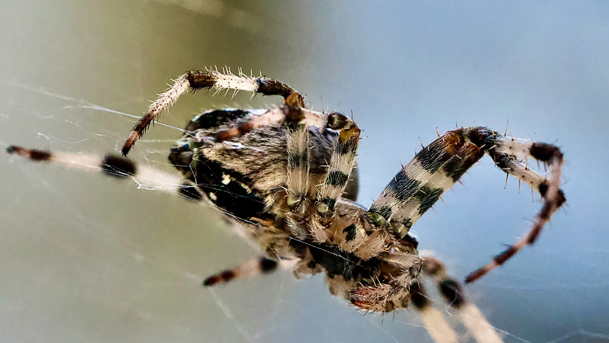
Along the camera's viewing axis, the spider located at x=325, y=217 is 26 mm out.
